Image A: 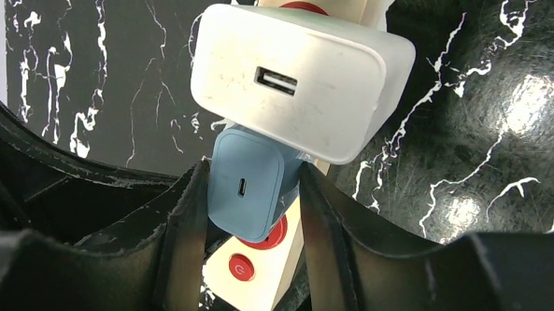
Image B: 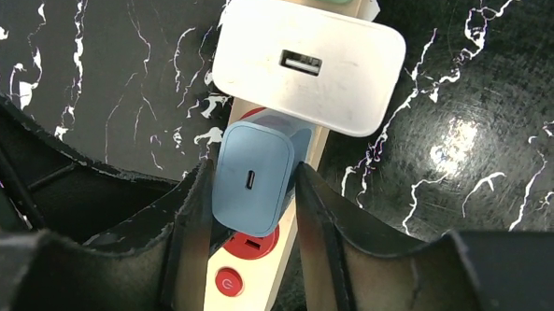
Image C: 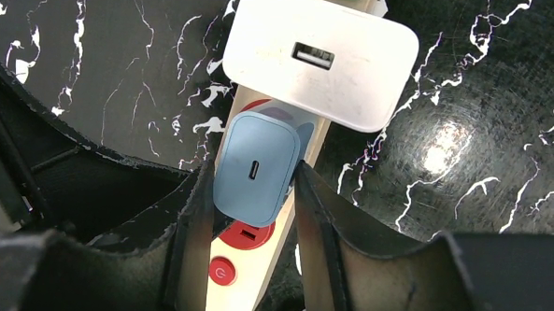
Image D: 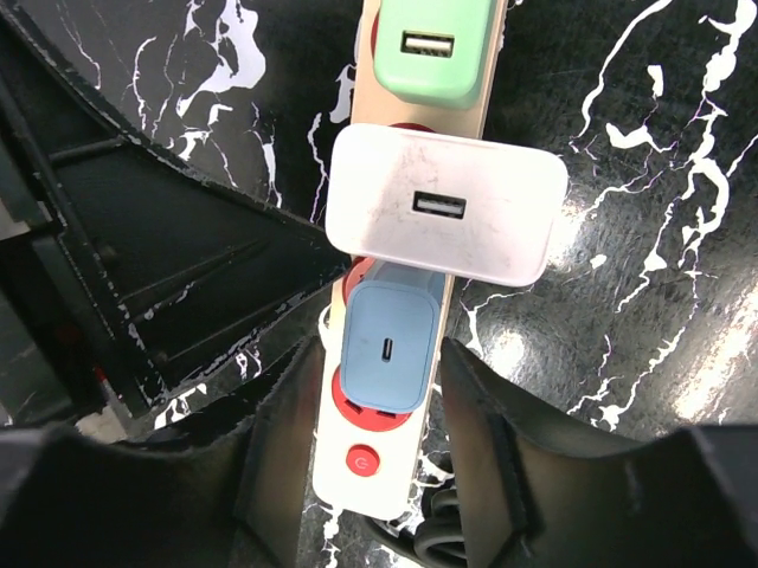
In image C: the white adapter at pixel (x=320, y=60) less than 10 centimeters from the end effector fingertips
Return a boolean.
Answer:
True
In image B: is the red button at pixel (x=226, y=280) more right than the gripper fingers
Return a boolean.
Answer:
False
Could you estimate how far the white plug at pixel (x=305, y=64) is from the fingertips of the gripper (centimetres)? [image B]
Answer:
Around 5.7 centimeters, I'd say.
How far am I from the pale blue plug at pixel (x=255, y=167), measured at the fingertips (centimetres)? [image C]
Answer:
1.6 centimeters.
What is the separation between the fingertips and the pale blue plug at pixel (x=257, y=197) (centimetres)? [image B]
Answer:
Roughly 1.7 centimeters.
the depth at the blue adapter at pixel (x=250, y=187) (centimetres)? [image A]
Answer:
Somewhere near 13.1 centimeters.
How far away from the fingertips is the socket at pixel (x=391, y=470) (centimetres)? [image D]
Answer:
8.4 centimeters in a straight line.
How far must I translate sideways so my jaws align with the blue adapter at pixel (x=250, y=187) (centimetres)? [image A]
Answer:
0.1 centimeters to the left.
